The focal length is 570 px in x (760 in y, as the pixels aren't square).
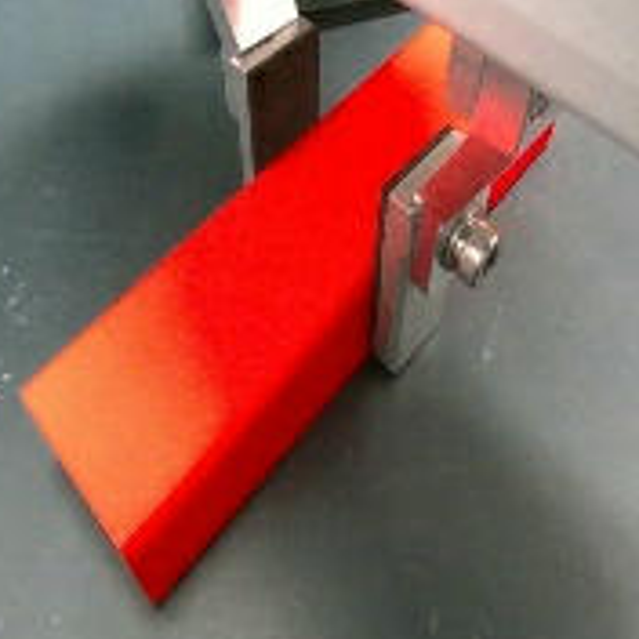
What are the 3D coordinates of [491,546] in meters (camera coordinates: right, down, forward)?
(0.036, 0.036, 0.117)

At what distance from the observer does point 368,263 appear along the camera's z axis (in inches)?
5.47

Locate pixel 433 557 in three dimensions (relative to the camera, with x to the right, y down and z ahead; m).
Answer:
(0.024, 0.037, 0.117)

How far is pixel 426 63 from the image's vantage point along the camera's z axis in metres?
0.18

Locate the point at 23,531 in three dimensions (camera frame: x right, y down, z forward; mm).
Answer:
(-66, 35, 122)

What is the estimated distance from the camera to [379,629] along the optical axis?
0.11 m

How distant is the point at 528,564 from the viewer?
0.12 meters

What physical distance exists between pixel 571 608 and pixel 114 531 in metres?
0.09

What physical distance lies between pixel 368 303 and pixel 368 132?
0.139ft

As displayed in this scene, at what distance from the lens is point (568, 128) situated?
0.18m

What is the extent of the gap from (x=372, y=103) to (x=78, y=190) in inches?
3.58

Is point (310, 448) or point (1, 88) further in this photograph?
point (1, 88)

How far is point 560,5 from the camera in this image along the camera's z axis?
0.07 meters

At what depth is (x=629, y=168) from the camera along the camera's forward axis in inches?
6.75

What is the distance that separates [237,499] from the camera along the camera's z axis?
12.2 cm

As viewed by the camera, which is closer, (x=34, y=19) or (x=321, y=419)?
(x=321, y=419)

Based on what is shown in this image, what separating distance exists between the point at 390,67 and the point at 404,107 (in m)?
0.02

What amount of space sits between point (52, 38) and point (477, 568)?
8.00 inches

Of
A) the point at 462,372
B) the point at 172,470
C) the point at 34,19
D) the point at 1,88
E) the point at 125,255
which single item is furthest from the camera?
the point at 34,19

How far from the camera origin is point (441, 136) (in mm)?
128

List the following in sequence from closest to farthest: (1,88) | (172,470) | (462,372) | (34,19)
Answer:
(172,470)
(462,372)
(1,88)
(34,19)

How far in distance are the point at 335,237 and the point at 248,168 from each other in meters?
0.04

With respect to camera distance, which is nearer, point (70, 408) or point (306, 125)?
point (70, 408)
